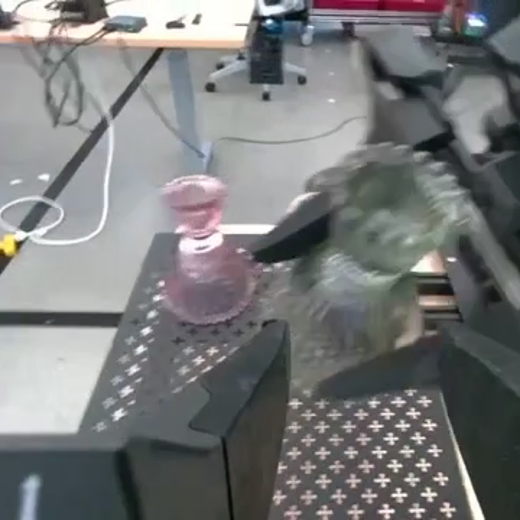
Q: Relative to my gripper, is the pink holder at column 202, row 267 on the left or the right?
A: left
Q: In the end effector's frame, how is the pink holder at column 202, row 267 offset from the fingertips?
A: left: 3.7 in, down: 2.2 in, forward: 8.0 in
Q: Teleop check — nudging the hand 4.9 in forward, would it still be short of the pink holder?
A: yes
